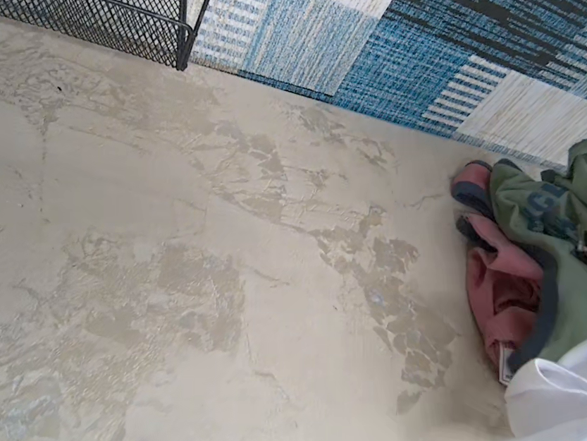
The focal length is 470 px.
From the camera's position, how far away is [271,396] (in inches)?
14.35

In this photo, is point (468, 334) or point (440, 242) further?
point (440, 242)

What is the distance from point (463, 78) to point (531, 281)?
0.269 meters

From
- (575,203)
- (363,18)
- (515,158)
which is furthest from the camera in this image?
(515,158)

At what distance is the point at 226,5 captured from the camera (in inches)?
19.50

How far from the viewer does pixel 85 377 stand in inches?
12.34

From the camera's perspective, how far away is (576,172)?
49.1 cm

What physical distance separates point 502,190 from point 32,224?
1.585 feet

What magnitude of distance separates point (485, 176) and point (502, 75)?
0.449 feet

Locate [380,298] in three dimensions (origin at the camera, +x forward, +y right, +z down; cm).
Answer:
(46.1, 8.2, 7.0)

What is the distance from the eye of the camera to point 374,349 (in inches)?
16.92

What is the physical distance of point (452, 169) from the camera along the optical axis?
63.3 cm

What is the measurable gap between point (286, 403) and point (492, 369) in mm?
235

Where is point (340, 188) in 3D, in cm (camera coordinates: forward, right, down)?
(51.5, 4.9, -3.3)

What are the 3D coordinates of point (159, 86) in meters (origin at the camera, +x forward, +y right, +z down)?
(0.475, -0.137, -0.128)

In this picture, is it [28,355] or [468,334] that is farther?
[468,334]

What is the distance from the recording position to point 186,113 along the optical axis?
1.546ft

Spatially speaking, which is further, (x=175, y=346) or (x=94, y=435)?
(x=175, y=346)

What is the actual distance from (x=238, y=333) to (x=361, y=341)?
11.6cm

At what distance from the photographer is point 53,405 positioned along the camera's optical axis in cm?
29.7

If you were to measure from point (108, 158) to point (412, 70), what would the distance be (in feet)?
1.280

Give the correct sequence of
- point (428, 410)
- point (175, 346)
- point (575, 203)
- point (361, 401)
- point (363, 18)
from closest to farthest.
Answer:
point (175, 346), point (361, 401), point (428, 410), point (575, 203), point (363, 18)

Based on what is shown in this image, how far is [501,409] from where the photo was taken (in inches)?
18.18
